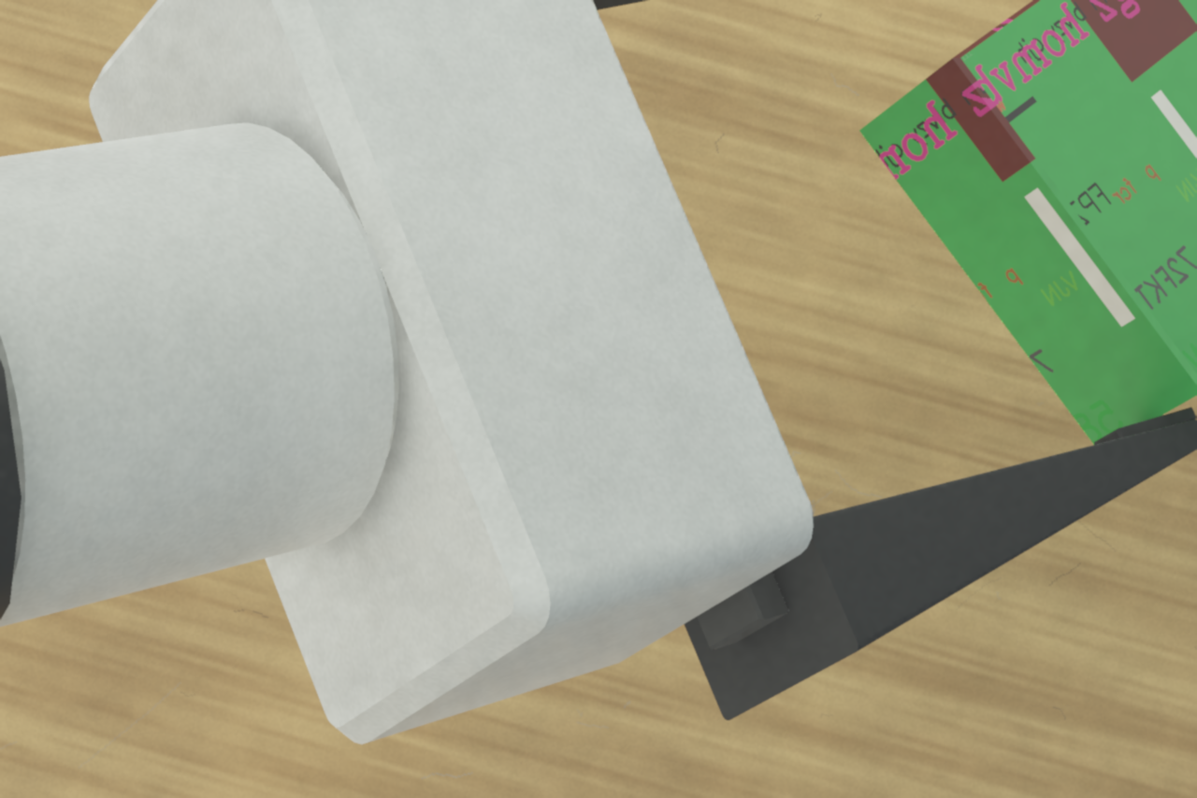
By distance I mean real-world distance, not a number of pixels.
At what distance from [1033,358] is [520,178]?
0.447 feet

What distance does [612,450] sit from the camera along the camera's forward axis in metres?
0.371

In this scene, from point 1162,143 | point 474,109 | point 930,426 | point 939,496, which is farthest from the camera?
point 930,426

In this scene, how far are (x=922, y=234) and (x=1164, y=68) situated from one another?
0.141 m

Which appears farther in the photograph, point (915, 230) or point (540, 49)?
point (915, 230)

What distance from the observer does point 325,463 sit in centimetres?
36.1

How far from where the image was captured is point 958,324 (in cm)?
62.7

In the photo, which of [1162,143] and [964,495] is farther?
[1162,143]

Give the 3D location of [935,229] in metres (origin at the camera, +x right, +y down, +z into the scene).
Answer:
(0.058, -0.029, 0.485)

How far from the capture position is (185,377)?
1.126 feet

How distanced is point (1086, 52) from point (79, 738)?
0.891ft

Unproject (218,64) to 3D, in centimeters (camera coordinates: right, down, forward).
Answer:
(-5.3, -4.6, 38.8)

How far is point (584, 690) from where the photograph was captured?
0.613 metres

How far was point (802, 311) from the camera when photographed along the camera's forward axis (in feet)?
2.058

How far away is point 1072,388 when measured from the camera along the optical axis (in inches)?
18.98

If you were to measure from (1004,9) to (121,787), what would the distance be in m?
0.264

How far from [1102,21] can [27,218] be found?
221mm

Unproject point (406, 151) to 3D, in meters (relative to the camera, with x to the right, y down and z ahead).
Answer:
(-0.026, -0.033, 0.372)

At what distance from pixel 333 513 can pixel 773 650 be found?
7.7 cm

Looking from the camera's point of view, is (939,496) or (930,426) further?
(930,426)

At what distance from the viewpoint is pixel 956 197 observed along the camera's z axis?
478 millimetres

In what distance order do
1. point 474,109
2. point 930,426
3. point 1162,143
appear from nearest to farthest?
point 474,109 < point 1162,143 < point 930,426

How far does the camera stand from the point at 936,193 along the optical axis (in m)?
0.481
